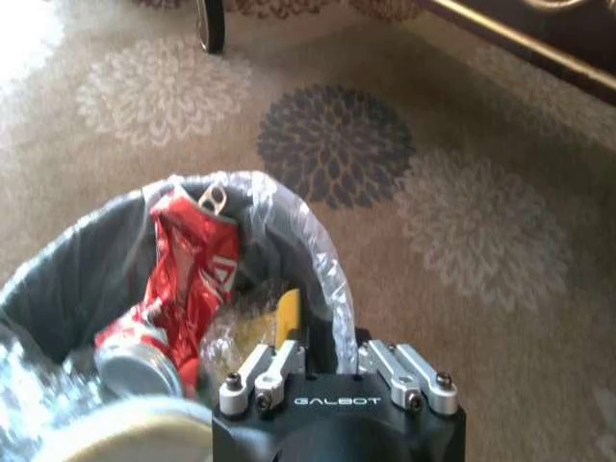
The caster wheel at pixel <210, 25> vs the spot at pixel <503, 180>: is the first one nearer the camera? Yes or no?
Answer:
no
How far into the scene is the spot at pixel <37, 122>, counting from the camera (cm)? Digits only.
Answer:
73.4
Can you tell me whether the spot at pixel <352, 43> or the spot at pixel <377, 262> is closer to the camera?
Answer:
spot at pixel <377, 262>
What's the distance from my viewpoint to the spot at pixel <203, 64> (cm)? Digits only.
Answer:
90.6
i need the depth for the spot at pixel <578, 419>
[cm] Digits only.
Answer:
46.0
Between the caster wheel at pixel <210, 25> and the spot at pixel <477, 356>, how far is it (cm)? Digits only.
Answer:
90.2
